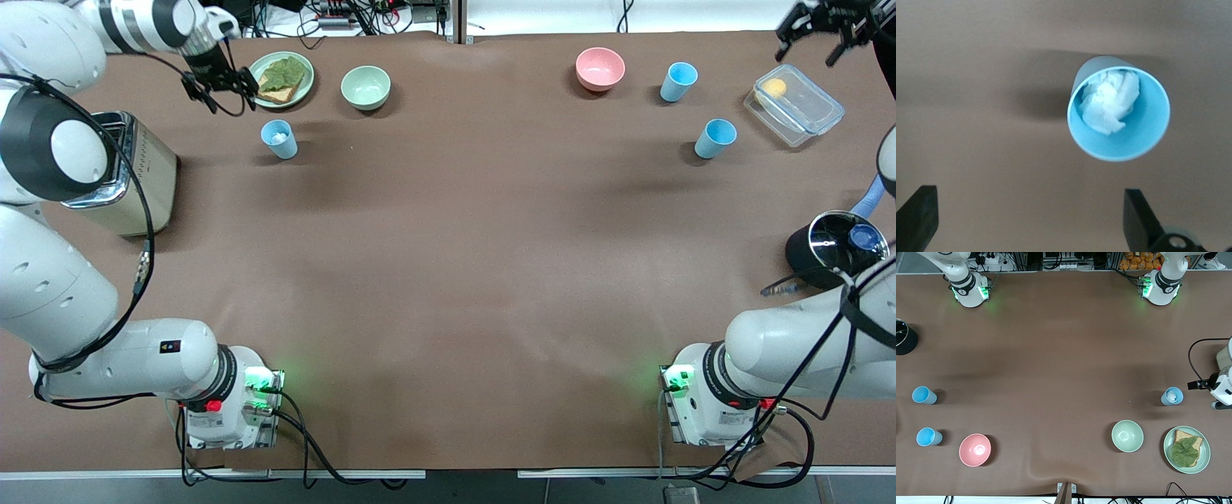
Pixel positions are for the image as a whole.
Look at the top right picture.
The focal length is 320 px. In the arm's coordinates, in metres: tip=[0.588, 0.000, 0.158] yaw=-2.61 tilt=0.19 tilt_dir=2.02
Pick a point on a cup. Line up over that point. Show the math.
Cup: pixel (1118, 108)
Going straight down, the gripper lands at: (1043, 102)
Error right in the image ~ 0.067 m
Error up in the image ~ 0.008 m
Image right, in the arm's axes = (cos(yaw), sin(yaw)) = (cos(-2.61), sin(-2.61)) = (-0.862, -0.507)
Image up, in the arm's axes = (-sin(yaw), cos(yaw)) = (0.507, -0.862)
Move = error right * image right + error up * image up = 0.067 * (-0.862, -0.507) + 0.008 * (0.507, -0.862) = (-0.054, -0.041) m
Goal = tip + move = (0.588, 0.000) + (-0.054, -0.041) = (0.534, -0.041) m
Distance to move = sqrt((-0.054)**2 + (-0.041)**2) = 0.068 m
Lined up already (within 0.02 m)? 0.068 >= 0.02, so no
